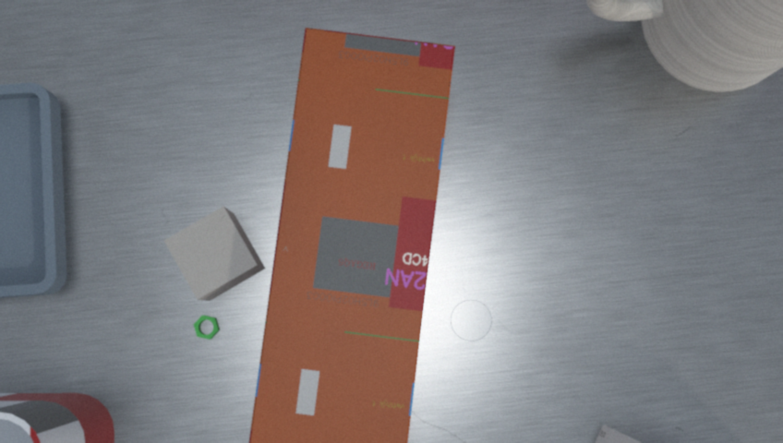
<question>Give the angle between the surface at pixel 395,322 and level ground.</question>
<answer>0°.</answer>
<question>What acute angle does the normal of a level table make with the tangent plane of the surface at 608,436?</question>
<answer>17°.</answer>
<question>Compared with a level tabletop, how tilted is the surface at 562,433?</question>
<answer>0°.</answer>
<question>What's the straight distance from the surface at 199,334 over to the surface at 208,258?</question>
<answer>4 centimetres.</answer>
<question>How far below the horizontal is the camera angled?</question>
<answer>84°.</answer>
